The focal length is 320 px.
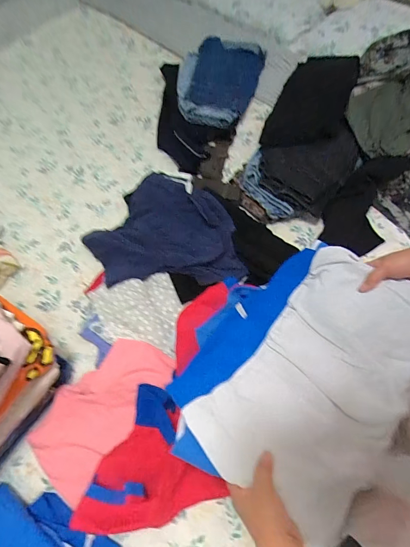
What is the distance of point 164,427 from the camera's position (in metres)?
0.637

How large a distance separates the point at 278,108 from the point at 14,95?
943 mm

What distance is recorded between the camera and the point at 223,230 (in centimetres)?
81.8

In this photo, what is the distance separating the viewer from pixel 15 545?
574 millimetres

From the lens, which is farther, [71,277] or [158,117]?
[158,117]

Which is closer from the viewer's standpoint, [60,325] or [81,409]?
[81,409]

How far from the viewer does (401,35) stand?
96.7 centimetres

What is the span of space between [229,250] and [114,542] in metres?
0.645

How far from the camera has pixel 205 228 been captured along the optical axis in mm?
822

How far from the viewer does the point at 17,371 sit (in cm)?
56.7

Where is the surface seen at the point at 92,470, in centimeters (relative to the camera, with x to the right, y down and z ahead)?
(-23.0, 40.3, 64.9)

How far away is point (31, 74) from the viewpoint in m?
1.172

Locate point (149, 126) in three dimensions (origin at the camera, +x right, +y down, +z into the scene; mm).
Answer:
(-183, -482, 1045)

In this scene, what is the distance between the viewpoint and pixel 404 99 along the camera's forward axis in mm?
957

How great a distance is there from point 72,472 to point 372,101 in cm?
121.0

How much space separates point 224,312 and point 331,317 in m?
0.196

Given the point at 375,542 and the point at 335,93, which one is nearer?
the point at 375,542

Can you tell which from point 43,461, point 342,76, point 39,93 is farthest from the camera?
point 39,93

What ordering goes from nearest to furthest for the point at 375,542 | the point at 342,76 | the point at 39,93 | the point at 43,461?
the point at 375,542
the point at 43,461
the point at 342,76
the point at 39,93

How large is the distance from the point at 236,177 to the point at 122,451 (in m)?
0.737

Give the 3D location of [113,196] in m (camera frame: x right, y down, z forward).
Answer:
(-0.270, -0.230, 0.942)

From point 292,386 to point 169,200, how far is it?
1.832ft

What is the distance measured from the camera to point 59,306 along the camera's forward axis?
2.678 feet
